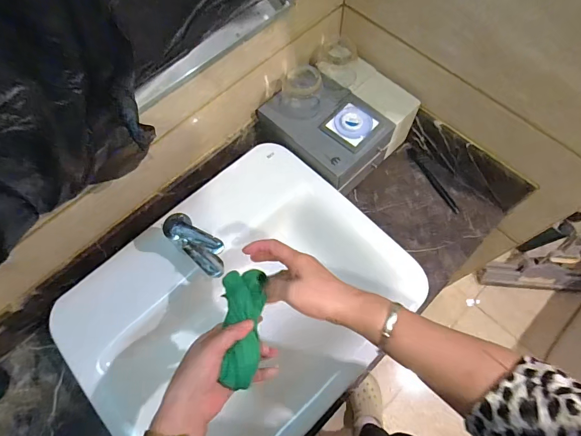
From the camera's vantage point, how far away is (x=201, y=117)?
663 millimetres

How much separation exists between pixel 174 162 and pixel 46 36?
32.6 centimetres

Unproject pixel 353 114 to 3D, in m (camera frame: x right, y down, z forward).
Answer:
(0.125, -0.204, 0.724)

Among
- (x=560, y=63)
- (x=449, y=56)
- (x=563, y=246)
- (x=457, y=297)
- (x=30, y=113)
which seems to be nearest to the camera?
(x=30, y=113)

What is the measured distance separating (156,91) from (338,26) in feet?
1.489

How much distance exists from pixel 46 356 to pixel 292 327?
0.468 meters

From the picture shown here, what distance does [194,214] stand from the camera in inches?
27.45

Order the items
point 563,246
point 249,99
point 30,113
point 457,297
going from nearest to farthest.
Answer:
point 30,113 < point 249,99 < point 563,246 < point 457,297

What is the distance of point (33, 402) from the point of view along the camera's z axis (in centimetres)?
65.9

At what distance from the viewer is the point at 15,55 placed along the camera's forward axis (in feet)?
1.183

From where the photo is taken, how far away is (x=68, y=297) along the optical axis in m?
0.625

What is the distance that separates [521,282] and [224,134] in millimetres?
1192

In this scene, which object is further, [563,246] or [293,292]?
[563,246]

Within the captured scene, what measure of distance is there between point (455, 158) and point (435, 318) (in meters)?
0.766

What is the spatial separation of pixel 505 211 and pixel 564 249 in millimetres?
609

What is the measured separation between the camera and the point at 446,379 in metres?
0.335

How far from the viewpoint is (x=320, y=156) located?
719mm

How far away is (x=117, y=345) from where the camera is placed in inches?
24.58

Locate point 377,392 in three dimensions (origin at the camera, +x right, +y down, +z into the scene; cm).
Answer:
(28.9, 57.8, 121.6)

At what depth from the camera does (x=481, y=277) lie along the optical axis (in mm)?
1372

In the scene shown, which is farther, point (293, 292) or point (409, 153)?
point (409, 153)

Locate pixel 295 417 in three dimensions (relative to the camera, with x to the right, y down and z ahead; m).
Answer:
(0.008, 0.305, 0.561)

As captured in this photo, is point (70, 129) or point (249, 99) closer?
point (70, 129)
